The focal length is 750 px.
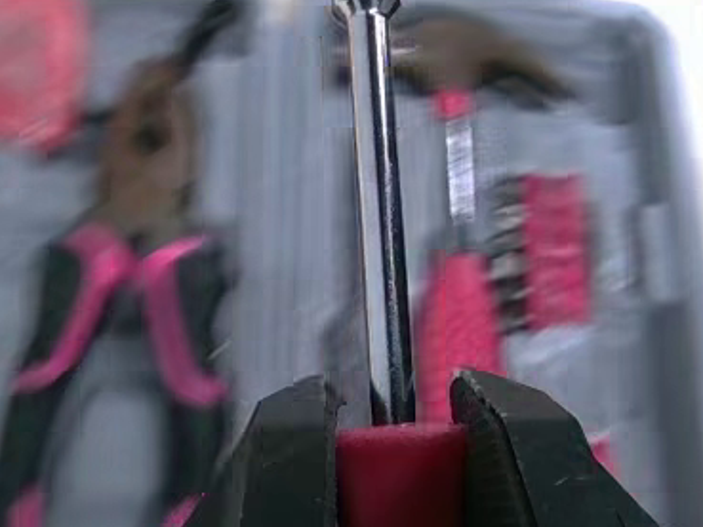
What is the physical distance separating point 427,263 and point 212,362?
0.07 metres

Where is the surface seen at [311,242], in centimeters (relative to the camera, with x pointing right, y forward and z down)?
(-1.1, 20.2, -0.5)

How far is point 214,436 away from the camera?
180mm

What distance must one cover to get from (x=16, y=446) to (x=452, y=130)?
0.15m

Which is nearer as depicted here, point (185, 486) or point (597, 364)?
point (185, 486)

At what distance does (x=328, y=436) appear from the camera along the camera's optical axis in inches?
2.98

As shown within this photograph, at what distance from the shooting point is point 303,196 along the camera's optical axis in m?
0.21

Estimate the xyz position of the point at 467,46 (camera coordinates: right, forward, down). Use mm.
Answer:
(35, 234, -65)

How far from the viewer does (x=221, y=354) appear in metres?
0.19

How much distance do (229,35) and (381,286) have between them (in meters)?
0.14

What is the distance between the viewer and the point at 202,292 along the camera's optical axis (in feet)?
0.63

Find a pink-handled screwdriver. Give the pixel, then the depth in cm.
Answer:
(374,170), 10.3 cm

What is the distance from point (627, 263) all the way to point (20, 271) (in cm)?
16.8

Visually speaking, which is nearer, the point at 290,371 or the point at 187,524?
the point at 187,524

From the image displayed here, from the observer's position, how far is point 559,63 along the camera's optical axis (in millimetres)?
243

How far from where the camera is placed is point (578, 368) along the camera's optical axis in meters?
0.20

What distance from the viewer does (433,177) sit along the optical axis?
21.8cm

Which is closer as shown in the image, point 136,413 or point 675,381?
point 136,413
